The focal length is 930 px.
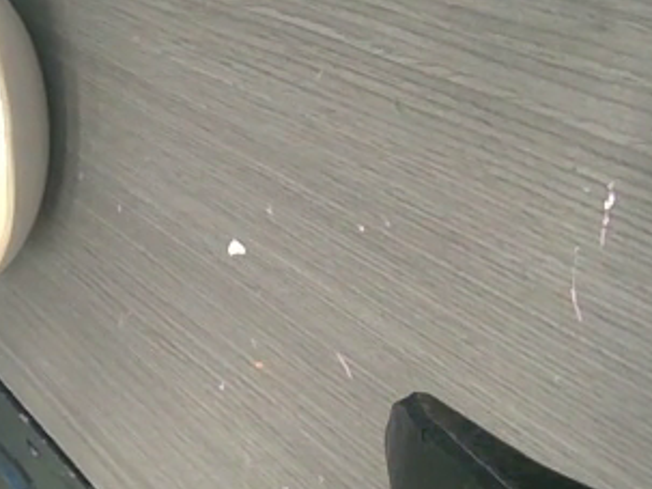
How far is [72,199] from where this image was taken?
446 mm

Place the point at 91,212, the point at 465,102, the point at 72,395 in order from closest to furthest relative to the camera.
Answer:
1. the point at 465,102
2. the point at 91,212
3. the point at 72,395

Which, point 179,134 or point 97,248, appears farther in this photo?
point 97,248

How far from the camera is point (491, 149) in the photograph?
0.876 feet

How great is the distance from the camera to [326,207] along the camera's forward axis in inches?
12.56

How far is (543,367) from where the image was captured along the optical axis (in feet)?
0.880

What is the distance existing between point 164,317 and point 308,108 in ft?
0.445

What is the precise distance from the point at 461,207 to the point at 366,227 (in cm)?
3.8

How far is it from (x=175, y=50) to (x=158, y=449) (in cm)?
18.9

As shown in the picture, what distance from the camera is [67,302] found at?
0.472 m

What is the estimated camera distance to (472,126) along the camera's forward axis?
0.270m

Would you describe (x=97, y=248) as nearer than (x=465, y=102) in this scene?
No

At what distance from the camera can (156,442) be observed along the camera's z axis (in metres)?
0.436

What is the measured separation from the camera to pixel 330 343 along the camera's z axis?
330mm

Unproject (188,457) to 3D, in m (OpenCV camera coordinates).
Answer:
(-0.063, 0.097, 0.416)

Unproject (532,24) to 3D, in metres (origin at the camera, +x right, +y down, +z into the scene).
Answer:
(0.051, -0.055, 0.250)

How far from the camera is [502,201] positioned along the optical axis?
0.878 feet

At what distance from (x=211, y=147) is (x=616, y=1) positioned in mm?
167

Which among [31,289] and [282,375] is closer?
[282,375]

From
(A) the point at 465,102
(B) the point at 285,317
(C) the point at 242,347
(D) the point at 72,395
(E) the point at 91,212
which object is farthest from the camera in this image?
(D) the point at 72,395

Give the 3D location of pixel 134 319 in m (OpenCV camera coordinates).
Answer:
(-0.090, 0.035, 0.425)

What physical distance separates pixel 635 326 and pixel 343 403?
11.8 cm

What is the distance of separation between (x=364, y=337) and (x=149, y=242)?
12.9 cm
